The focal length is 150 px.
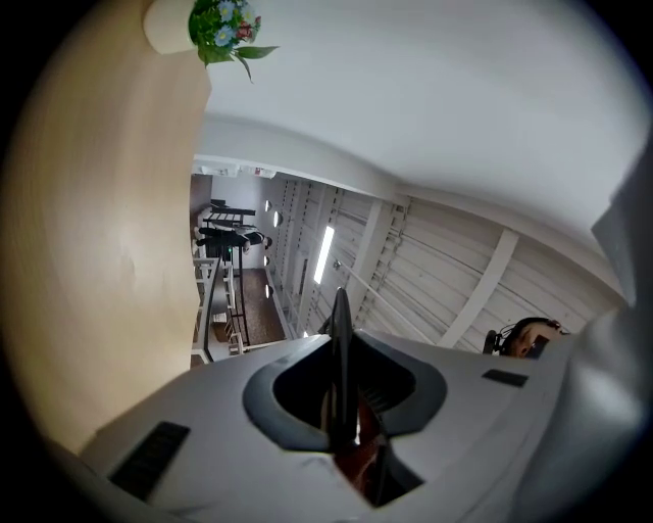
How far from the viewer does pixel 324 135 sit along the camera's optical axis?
0.847 meters

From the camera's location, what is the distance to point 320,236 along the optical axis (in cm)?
375.5

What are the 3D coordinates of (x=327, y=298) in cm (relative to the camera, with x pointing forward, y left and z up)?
(367.4, 27.4, -105.6)

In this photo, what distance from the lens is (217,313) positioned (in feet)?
3.340

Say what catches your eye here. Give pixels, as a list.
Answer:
- thin dark blade [338,338]

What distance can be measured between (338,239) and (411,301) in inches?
78.68

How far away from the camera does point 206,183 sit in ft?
9.249

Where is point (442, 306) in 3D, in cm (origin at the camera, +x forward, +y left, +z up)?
(161.5, -127.3, -62.7)

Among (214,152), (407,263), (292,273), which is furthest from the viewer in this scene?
(292,273)

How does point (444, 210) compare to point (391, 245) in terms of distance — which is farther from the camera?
point (391, 245)

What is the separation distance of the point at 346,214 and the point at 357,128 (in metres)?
2.508

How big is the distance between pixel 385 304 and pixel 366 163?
6.754 feet

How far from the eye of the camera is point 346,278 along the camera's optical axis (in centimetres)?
310.5

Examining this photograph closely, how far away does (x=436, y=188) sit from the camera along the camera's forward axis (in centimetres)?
131.8

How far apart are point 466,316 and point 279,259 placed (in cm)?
488.2

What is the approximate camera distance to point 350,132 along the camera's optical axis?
2.381 feet

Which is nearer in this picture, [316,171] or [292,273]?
[316,171]

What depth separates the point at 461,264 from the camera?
1445 mm
